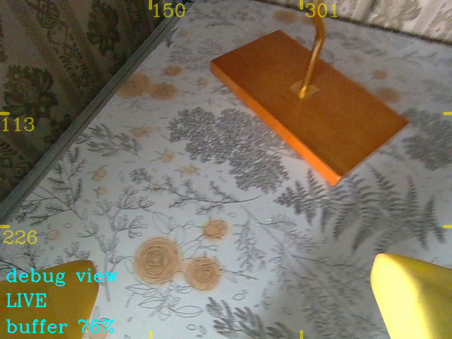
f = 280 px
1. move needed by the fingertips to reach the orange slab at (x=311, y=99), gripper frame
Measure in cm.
right: 9.3 cm, up: 0.7 cm, forward: 25.2 cm
